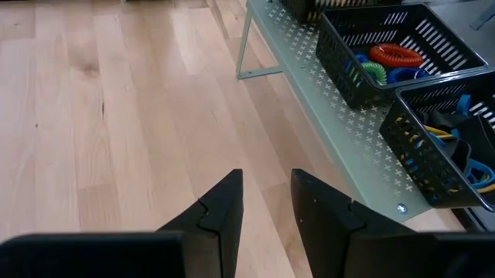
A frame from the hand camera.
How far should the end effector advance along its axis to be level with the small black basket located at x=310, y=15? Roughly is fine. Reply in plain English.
Roughly 26 cm.
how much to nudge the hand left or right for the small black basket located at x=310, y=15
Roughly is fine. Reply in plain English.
Approximately 7 cm right.
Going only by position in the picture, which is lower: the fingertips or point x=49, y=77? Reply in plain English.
The fingertips are lower in the picture.
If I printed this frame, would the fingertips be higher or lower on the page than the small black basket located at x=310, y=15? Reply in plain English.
The fingertips are lower in the frame.
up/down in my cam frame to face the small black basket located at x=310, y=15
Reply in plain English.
Up, in its own frame.
